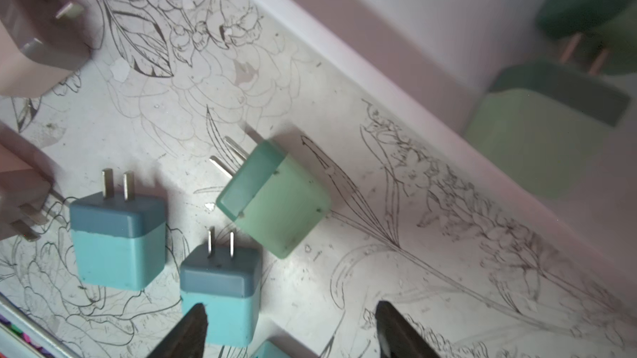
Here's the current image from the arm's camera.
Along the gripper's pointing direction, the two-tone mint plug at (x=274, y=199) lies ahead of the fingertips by 3.6 cm.
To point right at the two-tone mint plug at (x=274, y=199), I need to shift 0.9 cm to the left and 3.0 cm up.
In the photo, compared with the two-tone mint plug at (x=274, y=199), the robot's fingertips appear lower.
